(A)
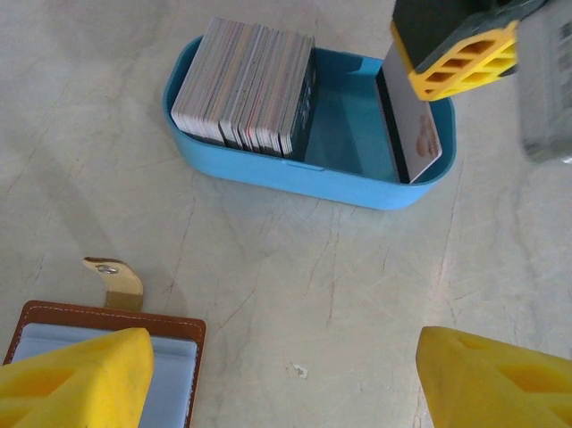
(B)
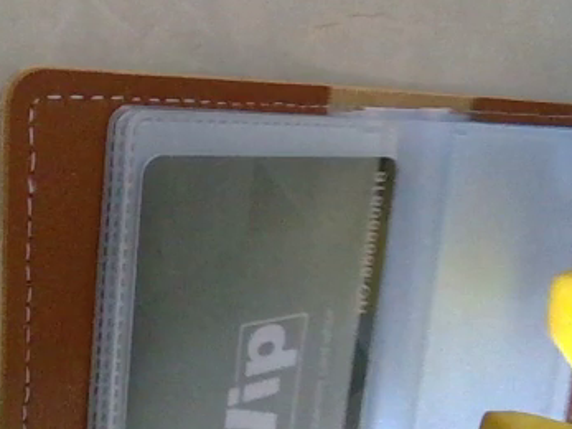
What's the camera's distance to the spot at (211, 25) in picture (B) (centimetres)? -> 10.7 centimetres
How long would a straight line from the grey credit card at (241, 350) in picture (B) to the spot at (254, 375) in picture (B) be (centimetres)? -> 0.6 centimetres
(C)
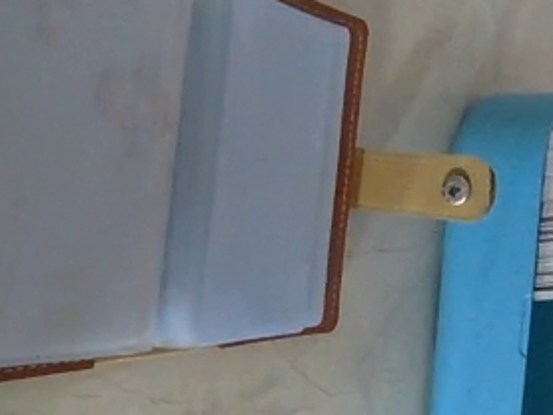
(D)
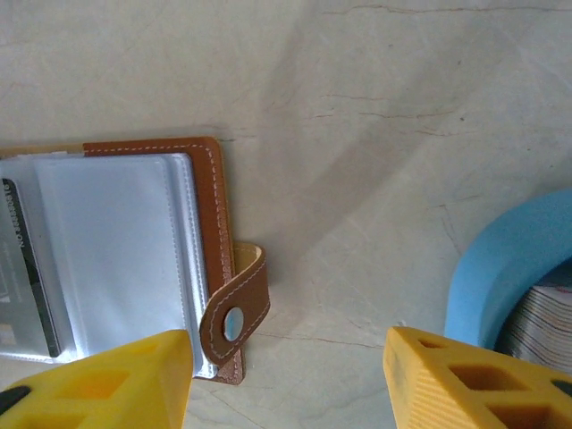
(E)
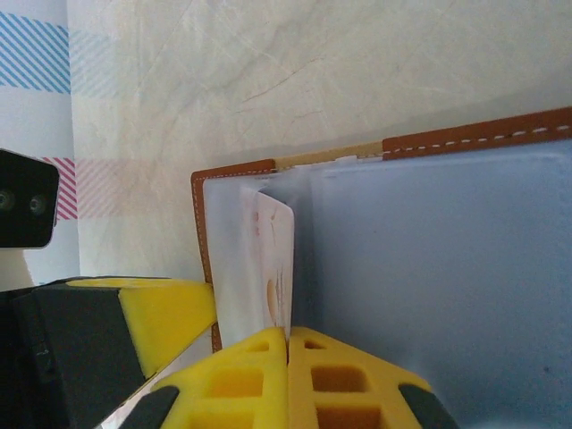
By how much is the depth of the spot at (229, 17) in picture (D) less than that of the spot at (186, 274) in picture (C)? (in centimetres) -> 8.2 centimetres
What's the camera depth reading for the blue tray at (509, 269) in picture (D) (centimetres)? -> 8.4 centimetres
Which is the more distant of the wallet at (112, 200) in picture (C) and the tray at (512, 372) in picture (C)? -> the tray
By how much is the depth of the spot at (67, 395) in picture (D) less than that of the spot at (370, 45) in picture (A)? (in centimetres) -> 25.3 centimetres
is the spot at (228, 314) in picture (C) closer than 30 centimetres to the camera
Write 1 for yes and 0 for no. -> 1
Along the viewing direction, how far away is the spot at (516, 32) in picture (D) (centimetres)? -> 10.2 centimetres
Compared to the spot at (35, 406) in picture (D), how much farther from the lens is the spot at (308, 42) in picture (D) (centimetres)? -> 5.6 centimetres
